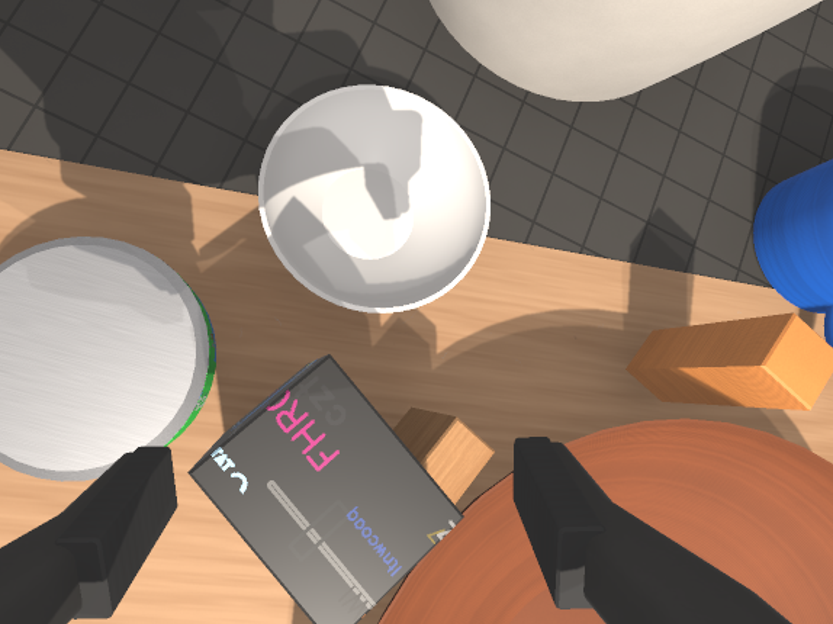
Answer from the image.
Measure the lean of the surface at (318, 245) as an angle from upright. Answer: approx. 53°
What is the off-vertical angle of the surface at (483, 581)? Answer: approx. 59°
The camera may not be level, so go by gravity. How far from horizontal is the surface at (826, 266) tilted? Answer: approx. 88°
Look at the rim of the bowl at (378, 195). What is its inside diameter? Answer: approx. 0.091 metres
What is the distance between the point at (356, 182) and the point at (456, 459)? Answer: approx. 0.131 metres
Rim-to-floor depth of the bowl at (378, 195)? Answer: approx. 0.025 metres
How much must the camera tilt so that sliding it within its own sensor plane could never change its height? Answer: approx. 16°
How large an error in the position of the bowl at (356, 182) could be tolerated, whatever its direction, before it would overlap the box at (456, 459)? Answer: approx. 0.040 metres
